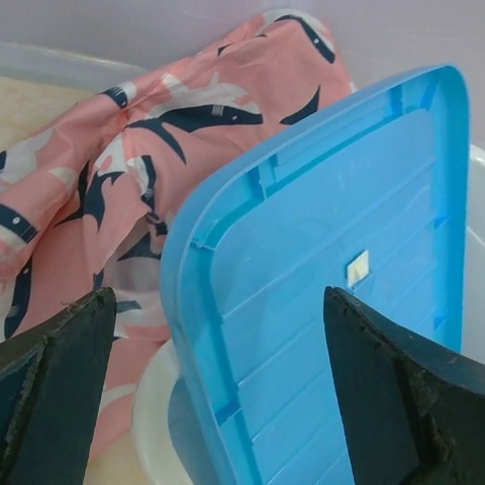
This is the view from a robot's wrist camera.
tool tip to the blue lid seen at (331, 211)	3.8 in
